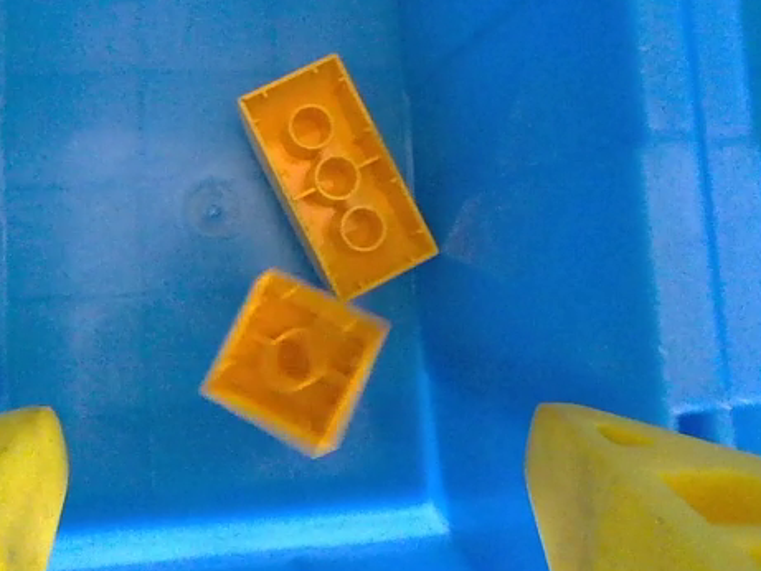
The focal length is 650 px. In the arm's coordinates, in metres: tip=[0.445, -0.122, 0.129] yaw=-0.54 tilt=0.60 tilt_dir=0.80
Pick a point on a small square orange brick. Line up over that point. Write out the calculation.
Small square orange brick: pixel (294, 362)
Where the gripper would land: (254, 379)
Offset right in the image ≈ 0.010 m
Offset up in the image ≈ 0.003 m
Image right, in the arm's axes = (cos(yaw), sin(yaw)) = (cos(-0.54), sin(-0.54)) = (0.858, -0.514)
Image up, in the arm's axes = (-sin(yaw), cos(yaw)) = (0.514, 0.858)
Move = offset right * image right + offset up * image up = 0.010 * (0.858, -0.514) + 0.003 * (0.514, 0.858) = (0.010, -0.003) m
New position = tip + move = (0.445, -0.122) + (0.010, -0.003) = (0.455, -0.125) m
Length of the move = sqrt(0.010^2 + (-0.003)^2) = 0.010 m
Lined up already (within 0.02 m)? 0.010 < 0.02, so yes
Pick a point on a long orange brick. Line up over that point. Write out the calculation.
Long orange brick: pixel (337, 175)
Where the gripper would land: (254, 379)
Offset right in the image ≈ 0.024 m
Offset up in the image ≈ 0.052 m
Image right, in the arm's axes = (cos(yaw), sin(yaw)) = (cos(-0.54), sin(-0.54)) = (0.858, -0.514)
Image up, in the arm's axes = (-sin(yaw), cos(yaw)) = (0.514, 0.858)
Move = offset right * image right + offset up * image up = 0.024 * (0.858, -0.514) + 0.052 * (0.514, 0.858) = (0.047, 0.032) m
New position = tip + move = (0.445, -0.122) + (0.047, 0.032) = (0.492, -0.090) m
Length of the move = sqrt(0.047^2 + 0.032^2) = 0.057 m
Lined up already (within 0.02 m)? 0.057 >= 0.02, so no
